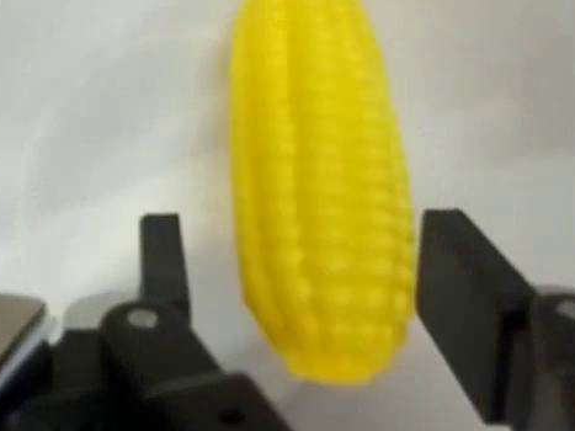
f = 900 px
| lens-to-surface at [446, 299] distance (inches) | 5.8 |
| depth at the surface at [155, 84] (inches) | 7.7 |
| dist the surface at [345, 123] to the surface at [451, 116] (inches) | 1.6 |
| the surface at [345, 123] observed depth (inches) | 6.5 |
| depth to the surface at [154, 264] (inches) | 5.5 |
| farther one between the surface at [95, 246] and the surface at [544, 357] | surface at [95, 246] |
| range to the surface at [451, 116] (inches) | 7.8 |
